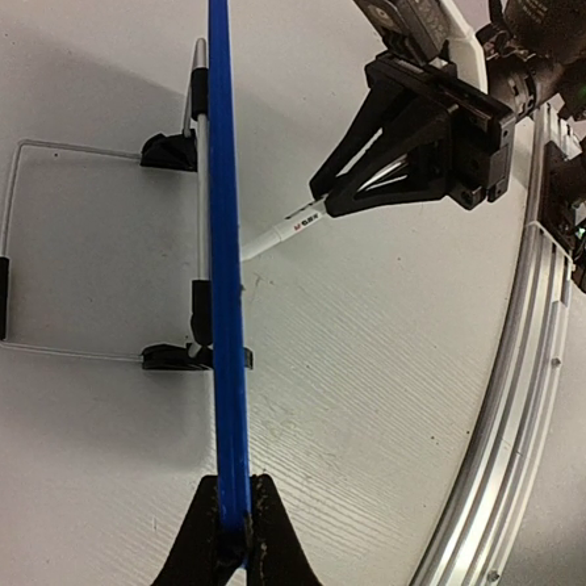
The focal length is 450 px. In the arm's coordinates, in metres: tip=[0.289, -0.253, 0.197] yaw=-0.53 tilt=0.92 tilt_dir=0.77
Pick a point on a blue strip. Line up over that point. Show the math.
Blue strip: at (230, 372)
Where the gripper would land: (139, 462)
Offset right in the picture ≈ -0.011 m, after correcting for the viewing angle (in raw pixels, the point is right of the landing spot)
Offset up in the picture ≈ 0.024 m
Picture right, in the arm's axes = (cos(yaw), sin(yaw)) = (cos(-0.53), sin(-0.53)) = (0.863, -0.506)
Picture up, in the arm's axes = (-sin(yaw), cos(yaw)) = (0.506, 0.863)
Move = offset right * picture right + offset up * picture up = -0.011 * (0.863, -0.506) + 0.024 * (0.506, 0.863) = (0.003, 0.026) m
Target = tip + move = (0.289, -0.253) + (0.003, 0.026) = (0.292, -0.227) m
Length of the move = sqrt(0.003^2 + 0.026^2) = 0.026 m
Already lined up (within 0.02 m)? 0.026 >= 0.02, so no
